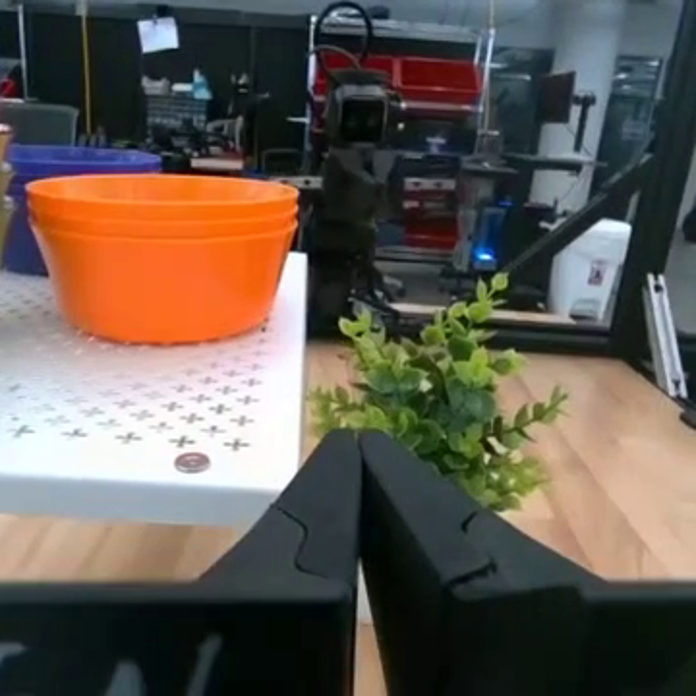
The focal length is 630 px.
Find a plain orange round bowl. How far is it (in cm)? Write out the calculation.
Location: (149, 290)
Edges: (55, 284), (277, 282)
Apparent size = √((277 - 55)² + (284 - 282)²) = 222 px
True size ≈ 9.5 cm
Depth = focal length · true size / apparent size = 630 · 9.5 / 222 = 27.0 cm
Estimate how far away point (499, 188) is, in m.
3.815
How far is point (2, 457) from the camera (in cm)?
17.7
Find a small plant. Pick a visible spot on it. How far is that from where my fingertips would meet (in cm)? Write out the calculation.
Where the fingertips would meet: at (361, 463), depth ≈ 11.0 cm
Small plant: at (424, 399), depth ≈ 28.9 cm
Ahead = object depth - fingertip depth = 28.9 - 11.0 = 17.9 cm
Right of the fingertips ≈ 4.6 cm
Down from the fingertips ≈ 0.2 cm
Total distance = √(ahead² + right² + down²) = √(17.9² + 4.6² + 0.2²) = 18.5 cm
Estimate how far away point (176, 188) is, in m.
0.339
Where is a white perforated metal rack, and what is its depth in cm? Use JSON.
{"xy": [33, 422], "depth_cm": 19.7}
